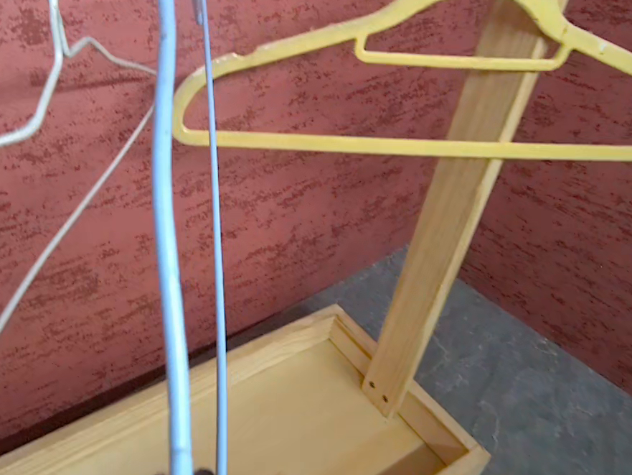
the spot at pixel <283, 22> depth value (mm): 471
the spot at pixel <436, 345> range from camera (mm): 765
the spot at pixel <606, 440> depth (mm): 705
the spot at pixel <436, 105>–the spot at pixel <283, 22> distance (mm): 343
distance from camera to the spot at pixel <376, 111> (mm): 657
